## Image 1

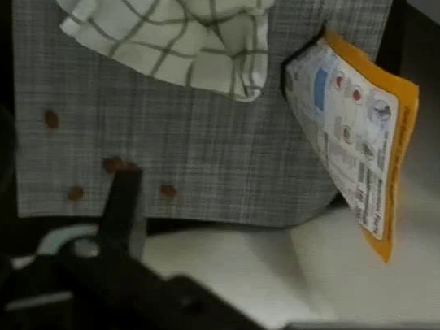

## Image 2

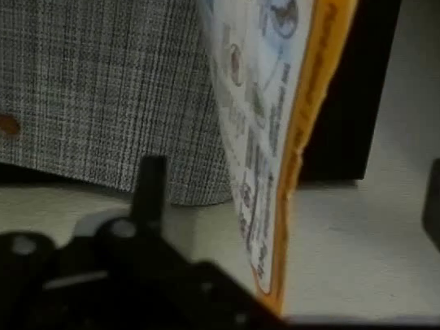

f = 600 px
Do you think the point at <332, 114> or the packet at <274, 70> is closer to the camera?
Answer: The packet at <274, 70>.
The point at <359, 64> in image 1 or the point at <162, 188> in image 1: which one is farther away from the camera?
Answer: The point at <162, 188> in image 1.
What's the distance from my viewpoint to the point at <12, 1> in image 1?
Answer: About 0.479m.
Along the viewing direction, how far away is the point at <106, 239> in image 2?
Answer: About 0.117m.
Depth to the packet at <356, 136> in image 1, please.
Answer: About 0.445m.
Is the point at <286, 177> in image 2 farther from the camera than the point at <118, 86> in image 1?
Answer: Nope.
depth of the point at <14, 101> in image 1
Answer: About 0.528m.
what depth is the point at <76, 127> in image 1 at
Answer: About 0.555m.
